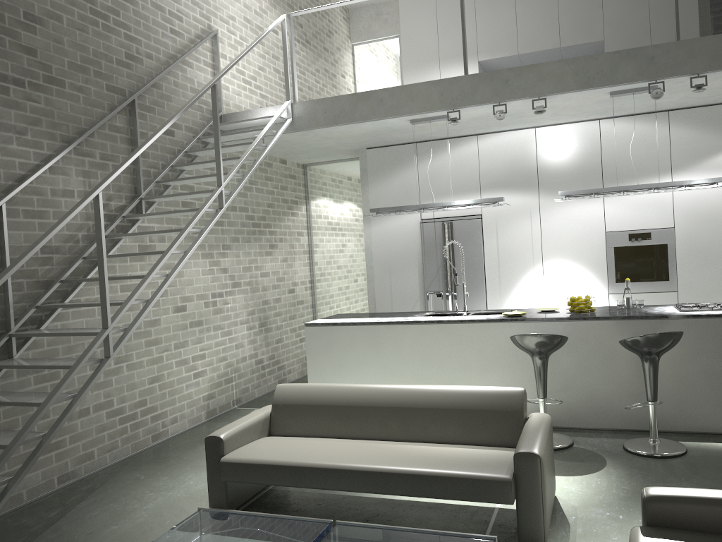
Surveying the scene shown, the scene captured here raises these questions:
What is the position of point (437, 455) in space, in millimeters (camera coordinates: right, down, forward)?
(452, 1089, 3691)

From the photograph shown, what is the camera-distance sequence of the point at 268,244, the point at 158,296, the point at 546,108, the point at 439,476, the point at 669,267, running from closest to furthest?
1. the point at 439,476
2. the point at 158,296
3. the point at 546,108
4. the point at 669,267
5. the point at 268,244

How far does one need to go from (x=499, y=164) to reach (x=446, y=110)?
1.54m

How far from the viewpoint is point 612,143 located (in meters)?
6.98

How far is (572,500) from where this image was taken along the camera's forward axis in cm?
394

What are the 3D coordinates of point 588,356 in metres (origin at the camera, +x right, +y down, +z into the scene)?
(1.95, 0.73, 5.38)

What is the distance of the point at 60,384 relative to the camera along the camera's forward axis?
369 centimetres

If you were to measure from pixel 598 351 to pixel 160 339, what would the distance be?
13.0 ft

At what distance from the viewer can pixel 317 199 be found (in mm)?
8990

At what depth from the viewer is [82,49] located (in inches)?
204

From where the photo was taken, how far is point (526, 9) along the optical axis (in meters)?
9.28

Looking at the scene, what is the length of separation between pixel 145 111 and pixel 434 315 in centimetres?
350

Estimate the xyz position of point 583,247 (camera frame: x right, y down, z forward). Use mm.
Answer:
(2540, -270, 7139)

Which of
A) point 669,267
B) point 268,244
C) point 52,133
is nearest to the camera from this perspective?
point 52,133

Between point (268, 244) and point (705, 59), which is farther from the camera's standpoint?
point (268, 244)

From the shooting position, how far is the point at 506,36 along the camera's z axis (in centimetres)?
939

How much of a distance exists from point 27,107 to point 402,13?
6800mm

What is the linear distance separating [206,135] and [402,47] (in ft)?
14.7

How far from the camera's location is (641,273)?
6.93 meters

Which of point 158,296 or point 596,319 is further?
point 596,319

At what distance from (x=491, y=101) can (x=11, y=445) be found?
15.7ft

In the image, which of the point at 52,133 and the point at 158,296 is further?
the point at 52,133

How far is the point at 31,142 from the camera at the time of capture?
183 inches
